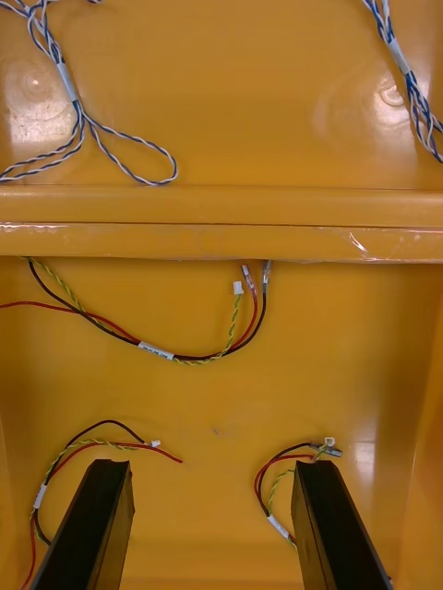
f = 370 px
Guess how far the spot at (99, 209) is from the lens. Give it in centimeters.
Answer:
16.2 cm
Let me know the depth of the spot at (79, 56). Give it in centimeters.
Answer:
20.3 cm
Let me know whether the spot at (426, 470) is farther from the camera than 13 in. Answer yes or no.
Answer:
No
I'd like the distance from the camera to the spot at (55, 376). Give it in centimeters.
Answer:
25.0 cm
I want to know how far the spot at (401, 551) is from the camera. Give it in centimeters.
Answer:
28.2 cm
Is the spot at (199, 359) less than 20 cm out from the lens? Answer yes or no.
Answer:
No
